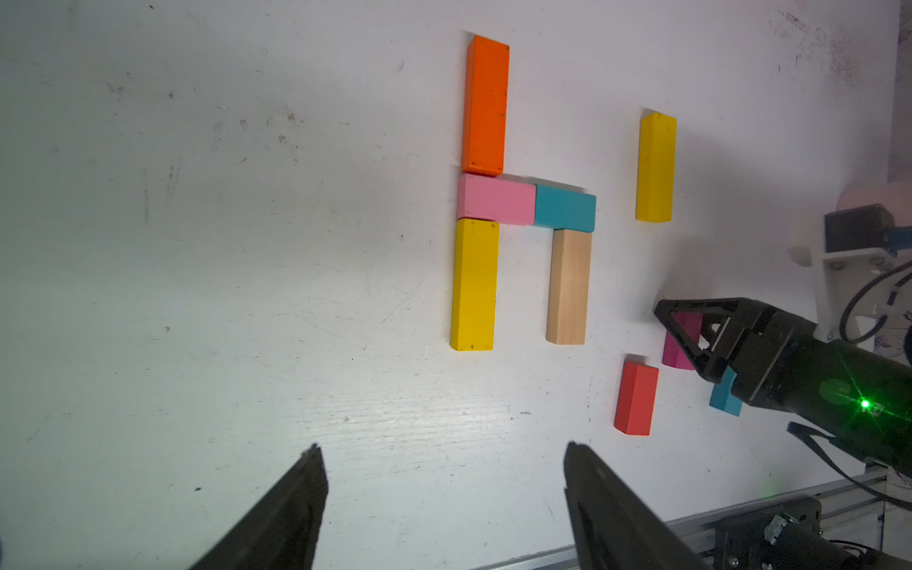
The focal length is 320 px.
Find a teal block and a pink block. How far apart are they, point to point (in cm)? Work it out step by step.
Teal block: pixel (565, 210), depth ~ 25.4 cm
Pink block: pixel (498, 200), depth ~ 23.3 cm
Gap across the image ~ 5.6 cm
Depth gap = 25.4 - 23.3 = 2.1 cm
Straight-line distance = sqrt(gap across the image**2 + depth gap**2) = sqrt(5.6**2 + 2.1**2) = 6.0 cm
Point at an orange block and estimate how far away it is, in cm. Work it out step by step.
Position in the image: (489, 54)
Edge pixels: (464, 104), (506, 106)
Size in pixels = sqrt((506 - 464)**2 + (106 - 104)**2) = 42 px
Physical size ~ 3.1 cm
Depth = focal length * physical size / size in pixels = 320 * 3.1 / 42 = 23.6 cm
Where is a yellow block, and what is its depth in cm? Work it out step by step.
Position in the image: (476, 232)
Edge pixels: (454, 284), (495, 286)
Size in pixels = sqrt((495 - 454)**2 + (286 - 284)**2) = 41 px
Physical size ~ 3.1 cm
Depth = focal length * physical size / size in pixels = 320 * 3.1 / 41 = 24.2 cm
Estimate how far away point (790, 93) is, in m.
0.37
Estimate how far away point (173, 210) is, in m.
0.18
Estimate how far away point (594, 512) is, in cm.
8.0
